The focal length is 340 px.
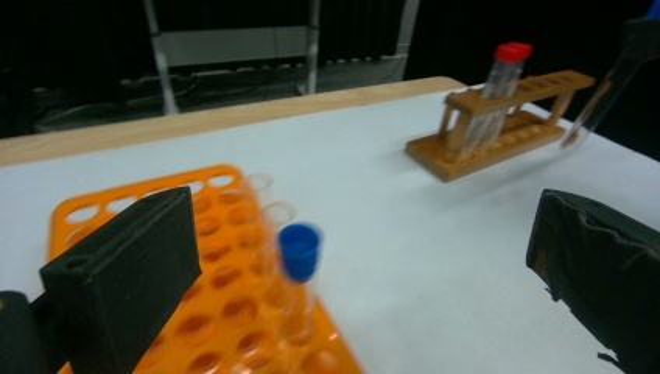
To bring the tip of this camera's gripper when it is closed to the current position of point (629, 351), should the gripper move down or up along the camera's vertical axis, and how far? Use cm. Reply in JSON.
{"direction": "down", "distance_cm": 2.2}

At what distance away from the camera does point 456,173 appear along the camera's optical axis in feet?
1.185

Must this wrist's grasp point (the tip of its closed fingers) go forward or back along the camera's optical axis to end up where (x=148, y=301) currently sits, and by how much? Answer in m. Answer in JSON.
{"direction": "back", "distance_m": 0.044}

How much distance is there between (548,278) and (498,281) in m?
0.213

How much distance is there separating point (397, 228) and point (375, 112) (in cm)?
23.2

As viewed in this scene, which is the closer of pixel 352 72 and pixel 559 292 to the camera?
pixel 559 292

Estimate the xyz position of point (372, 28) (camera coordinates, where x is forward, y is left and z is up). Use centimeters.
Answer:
(243.8, -31.9, 114.8)

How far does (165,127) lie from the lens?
1.431 ft

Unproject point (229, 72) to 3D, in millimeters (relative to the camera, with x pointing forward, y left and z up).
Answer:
(2121, 626, 723)

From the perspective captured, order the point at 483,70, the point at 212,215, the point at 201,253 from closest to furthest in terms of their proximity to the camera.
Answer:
the point at 201,253, the point at 212,215, the point at 483,70

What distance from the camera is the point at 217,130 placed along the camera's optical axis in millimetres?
404

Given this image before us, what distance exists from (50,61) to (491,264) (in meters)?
1.940

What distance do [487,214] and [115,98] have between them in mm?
1614

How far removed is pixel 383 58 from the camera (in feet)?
8.794

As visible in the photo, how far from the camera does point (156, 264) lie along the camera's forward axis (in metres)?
0.071

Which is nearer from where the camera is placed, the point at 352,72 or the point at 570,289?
the point at 570,289

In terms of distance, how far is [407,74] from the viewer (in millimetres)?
1565

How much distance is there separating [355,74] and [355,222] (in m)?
2.234

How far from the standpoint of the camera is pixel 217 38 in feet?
5.147

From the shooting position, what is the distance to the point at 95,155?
0.345 meters

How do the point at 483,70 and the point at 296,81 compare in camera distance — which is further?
the point at 296,81

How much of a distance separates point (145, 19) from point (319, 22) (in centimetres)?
103.0

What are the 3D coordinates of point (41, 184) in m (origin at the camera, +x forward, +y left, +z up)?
(0.302, 0.260, 0.002)

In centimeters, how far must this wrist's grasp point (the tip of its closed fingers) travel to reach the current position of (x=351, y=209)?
20.3

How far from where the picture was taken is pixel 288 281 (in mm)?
133

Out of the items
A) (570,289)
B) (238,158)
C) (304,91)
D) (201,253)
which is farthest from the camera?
(304,91)

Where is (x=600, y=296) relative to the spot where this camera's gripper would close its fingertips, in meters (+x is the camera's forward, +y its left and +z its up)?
(-0.048, -0.042, -0.014)
